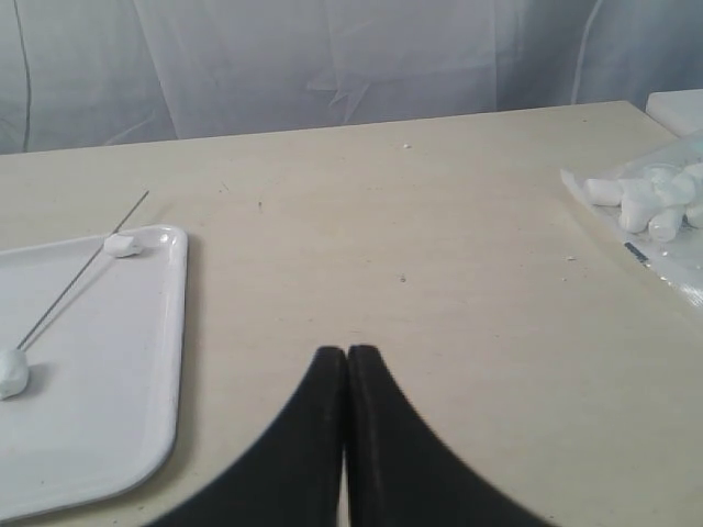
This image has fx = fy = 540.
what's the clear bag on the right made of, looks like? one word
Plastic
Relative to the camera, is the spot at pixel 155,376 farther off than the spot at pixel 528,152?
no
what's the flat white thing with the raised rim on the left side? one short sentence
It's a white tray with rounded corners.
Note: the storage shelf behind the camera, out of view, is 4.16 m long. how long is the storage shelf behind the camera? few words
4.16 m long
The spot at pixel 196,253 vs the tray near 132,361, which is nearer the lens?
Looks like the tray near 132,361.
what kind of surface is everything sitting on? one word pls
Table
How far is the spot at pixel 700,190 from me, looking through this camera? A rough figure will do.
About 45 cm from the camera.
